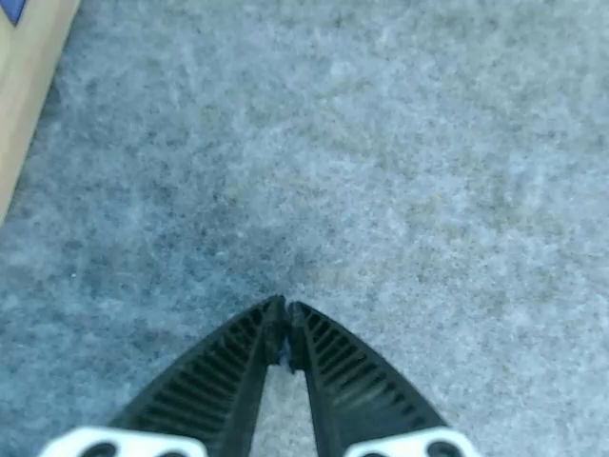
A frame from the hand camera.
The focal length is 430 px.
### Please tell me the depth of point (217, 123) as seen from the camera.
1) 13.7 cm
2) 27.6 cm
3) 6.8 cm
1) 13.7 cm

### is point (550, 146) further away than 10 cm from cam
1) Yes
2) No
1) Yes

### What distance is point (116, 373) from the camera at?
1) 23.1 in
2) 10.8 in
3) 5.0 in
3) 5.0 in

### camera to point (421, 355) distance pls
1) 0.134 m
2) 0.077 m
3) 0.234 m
1) 0.134 m

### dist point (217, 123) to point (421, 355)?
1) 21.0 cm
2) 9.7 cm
2) 9.7 cm

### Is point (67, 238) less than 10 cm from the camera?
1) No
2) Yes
1) No

